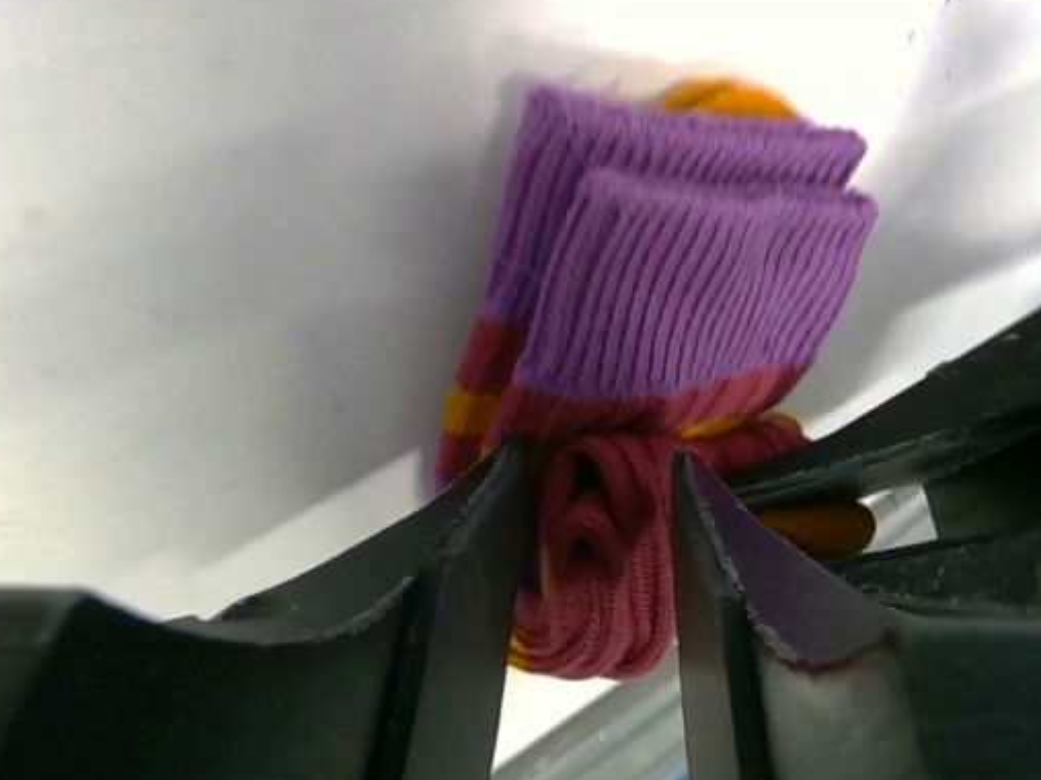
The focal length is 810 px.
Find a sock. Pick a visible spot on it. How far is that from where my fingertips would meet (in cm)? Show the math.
Where the fingertips would meet: pixel (597, 464), depth ≈ 14.9 cm
Sock: pixel (688, 300), depth ≈ 14.8 cm
Forward = object depth - fingertip depth = 14.8 - 14.9 = -0.1 cm
Right of the fingertips ≈ 1.7 cm
Down from the fingertips ≈ -3.0 cm
Distance = √(forward² + right² + down²) = √((-0.1)² + 1.7² + (-3.0)²) = 3.4 cm
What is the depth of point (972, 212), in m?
0.251
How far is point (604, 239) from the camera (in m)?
0.134
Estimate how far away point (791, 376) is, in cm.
18.1
